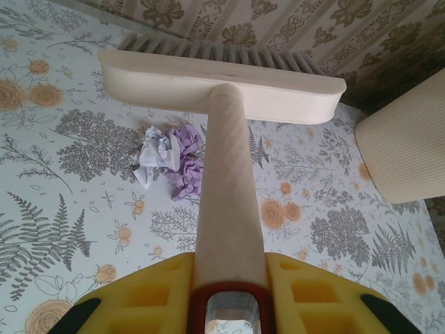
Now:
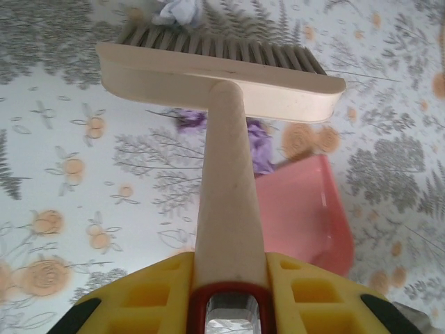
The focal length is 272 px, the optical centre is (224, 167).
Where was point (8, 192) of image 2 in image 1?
[82, 251]
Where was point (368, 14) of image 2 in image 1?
[304, 130]
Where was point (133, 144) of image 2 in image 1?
[162, 217]
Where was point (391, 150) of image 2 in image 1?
[340, 218]
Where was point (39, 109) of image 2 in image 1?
[105, 196]
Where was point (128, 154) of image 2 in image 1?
[159, 224]
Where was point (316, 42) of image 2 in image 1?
[274, 148]
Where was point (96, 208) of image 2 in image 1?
[138, 263]
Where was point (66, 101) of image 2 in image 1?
[121, 190]
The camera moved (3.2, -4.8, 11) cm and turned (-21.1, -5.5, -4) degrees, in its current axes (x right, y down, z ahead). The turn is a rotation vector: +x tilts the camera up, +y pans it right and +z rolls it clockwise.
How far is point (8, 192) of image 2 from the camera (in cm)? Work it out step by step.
Match in image 1: (82, 251)
Lens distortion: small
Corrected for the turn = (82, 251) rotated by (21.1, 5.5, 4) degrees = (117, 139)
Parallax in x = 117 - 8 = 109 px
Pixels from centre = 117 - 224 = -107 px
Depth = (focal length * move right - pixels from centre * move ahead) / parallax = (272 * 3.2 - (-107) * 11) / 109 = (870.4 - (-1177)) / 109 = 2047.4 / 109 = 18.8 cm
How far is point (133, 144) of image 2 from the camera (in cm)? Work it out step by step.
Match in image 1: (162, 217)
Lens distortion: small
Corrected for the turn = (162, 217) rotated by (21.1, 5.5, 4) degrees = (189, 112)
Parallax in x = 189 - 133 = 56 px
Pixels from centre = 189 - 224 = -35 px
Depth = (focal length * move right - pixels from centre * move ahead) / parallax = (272 * 3.2 - (-35) * 11) / 56 = (870.4 - (-385)) / 56 = 1255.4 / 56 = 22.4 cm
